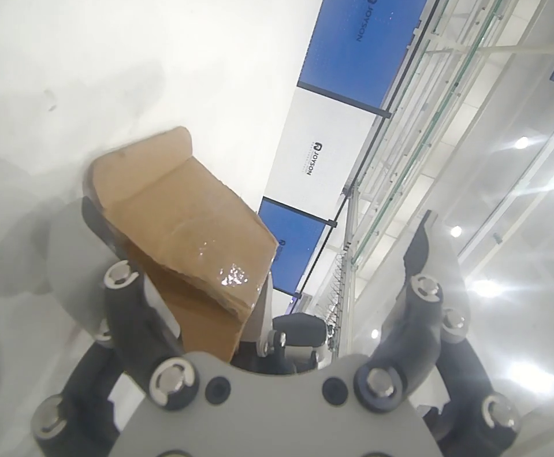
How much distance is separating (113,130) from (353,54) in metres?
3.13

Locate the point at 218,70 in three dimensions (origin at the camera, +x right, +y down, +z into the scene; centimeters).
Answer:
(-3.7, -9.8, 16.3)

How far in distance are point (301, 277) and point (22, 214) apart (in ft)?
14.07

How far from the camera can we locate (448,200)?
15.601 ft

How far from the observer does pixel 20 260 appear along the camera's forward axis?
91 millimetres

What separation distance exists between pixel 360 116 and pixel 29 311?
320.5 cm

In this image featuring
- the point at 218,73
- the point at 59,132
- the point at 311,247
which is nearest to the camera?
the point at 59,132

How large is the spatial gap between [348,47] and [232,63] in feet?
9.93

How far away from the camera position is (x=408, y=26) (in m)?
2.35

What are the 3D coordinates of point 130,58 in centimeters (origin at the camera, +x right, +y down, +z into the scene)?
(-5.5, -6.4, 9.6)

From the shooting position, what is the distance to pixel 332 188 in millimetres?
3377

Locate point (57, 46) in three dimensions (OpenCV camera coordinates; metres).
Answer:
(-0.062, -0.051, 0.070)

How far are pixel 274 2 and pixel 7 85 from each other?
8.14 inches

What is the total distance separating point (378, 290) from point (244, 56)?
251.68 inches

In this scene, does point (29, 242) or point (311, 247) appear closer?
point (29, 242)

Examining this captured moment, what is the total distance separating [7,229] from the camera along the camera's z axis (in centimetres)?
8.2

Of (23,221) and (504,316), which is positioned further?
(504,316)

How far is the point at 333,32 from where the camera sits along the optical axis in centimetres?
254.1

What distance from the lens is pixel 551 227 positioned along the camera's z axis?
330.1 centimetres

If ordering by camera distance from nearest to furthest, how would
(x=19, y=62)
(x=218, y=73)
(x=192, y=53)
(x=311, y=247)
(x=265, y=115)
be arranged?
(x=19, y=62) < (x=192, y=53) < (x=218, y=73) < (x=265, y=115) < (x=311, y=247)

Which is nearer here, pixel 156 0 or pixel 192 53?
pixel 156 0

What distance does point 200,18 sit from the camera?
123mm

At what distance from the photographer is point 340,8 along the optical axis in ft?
7.93
